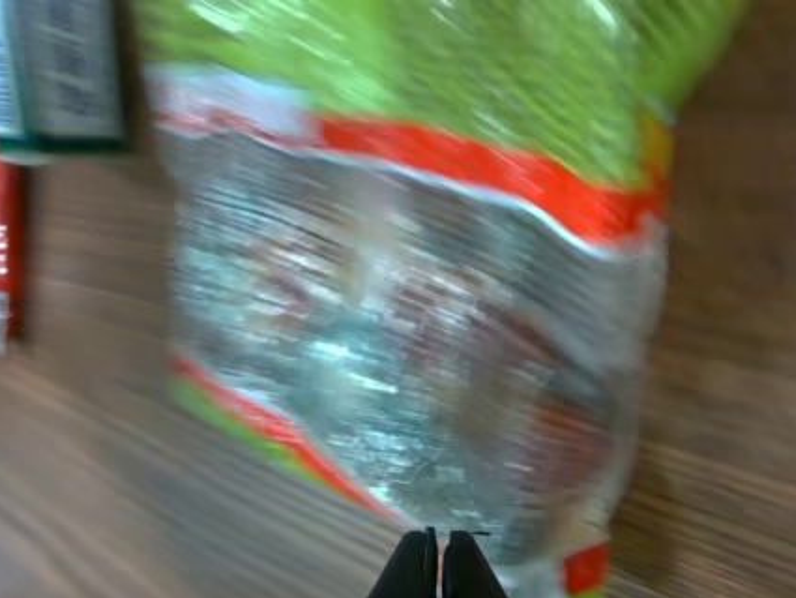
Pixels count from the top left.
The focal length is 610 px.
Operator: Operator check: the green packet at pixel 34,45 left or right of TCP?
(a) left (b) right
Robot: a
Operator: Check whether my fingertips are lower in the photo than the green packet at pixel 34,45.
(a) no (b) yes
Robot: b
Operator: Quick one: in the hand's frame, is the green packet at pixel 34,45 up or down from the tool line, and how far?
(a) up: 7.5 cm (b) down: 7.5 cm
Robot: a
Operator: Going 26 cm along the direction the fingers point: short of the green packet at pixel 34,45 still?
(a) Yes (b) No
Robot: b
